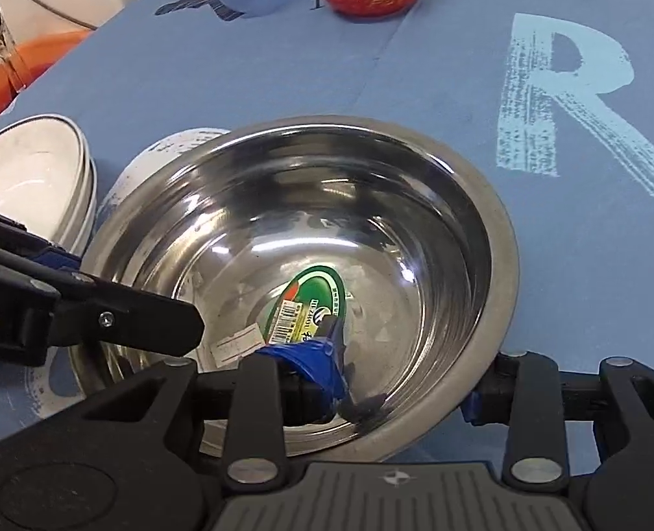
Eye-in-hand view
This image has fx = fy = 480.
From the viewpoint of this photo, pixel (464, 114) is 10.9 in away.
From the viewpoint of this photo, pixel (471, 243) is 5.5 in away.
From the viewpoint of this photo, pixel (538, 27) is 13.1 in away.
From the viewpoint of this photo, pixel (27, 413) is 8.3 in away.
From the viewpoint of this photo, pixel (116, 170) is 12.3 in away.
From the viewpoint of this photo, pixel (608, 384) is 3.0 in away.
